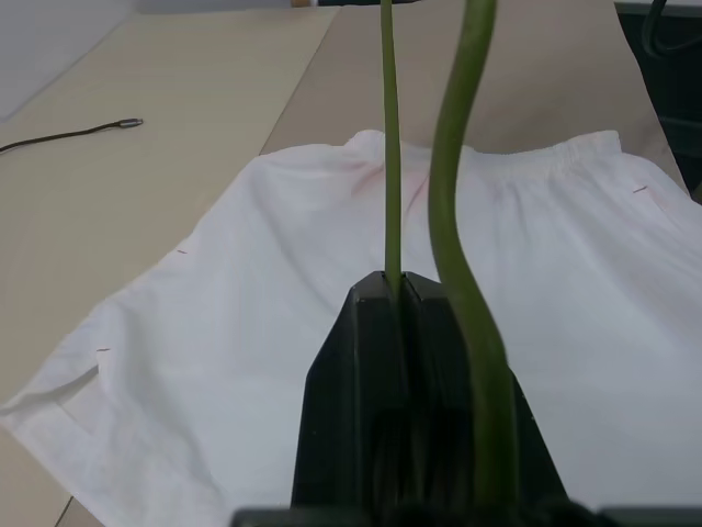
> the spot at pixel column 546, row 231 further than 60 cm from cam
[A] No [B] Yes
A
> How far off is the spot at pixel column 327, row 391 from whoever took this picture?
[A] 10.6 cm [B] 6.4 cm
B
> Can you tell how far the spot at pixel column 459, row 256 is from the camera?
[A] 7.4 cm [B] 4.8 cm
A
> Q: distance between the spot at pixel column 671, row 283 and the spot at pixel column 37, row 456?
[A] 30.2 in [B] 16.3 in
B
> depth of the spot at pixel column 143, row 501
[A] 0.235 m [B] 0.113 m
A
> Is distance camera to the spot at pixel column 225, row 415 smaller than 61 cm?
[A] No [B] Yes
B
